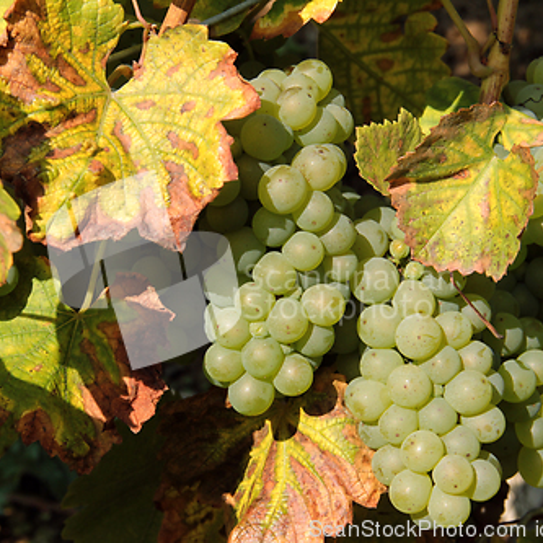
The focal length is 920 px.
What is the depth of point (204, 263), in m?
0.352
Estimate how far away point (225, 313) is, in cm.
35.1
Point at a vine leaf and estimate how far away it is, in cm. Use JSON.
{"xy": [59, 370], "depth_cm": 35.1}
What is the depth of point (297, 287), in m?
0.352
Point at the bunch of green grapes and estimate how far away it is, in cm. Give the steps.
Location: (281, 240)
Endpoints: (258, 413), (304, 61)
Span in the image = √((304 − 258)² + (413 − 61)²) = 355 px
Actual span ≈ 13.4 cm
Distance = focal length × actual span / span in the image = 920 × 13.4 / 355 = 34.7 cm
